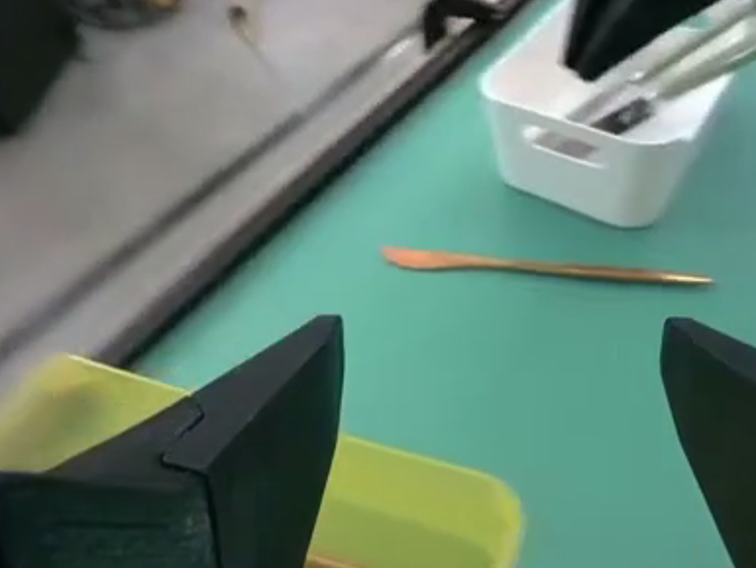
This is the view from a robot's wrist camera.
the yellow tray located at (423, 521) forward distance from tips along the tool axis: 13.9cm
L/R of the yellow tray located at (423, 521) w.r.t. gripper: Left
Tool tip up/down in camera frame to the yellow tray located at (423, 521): Down
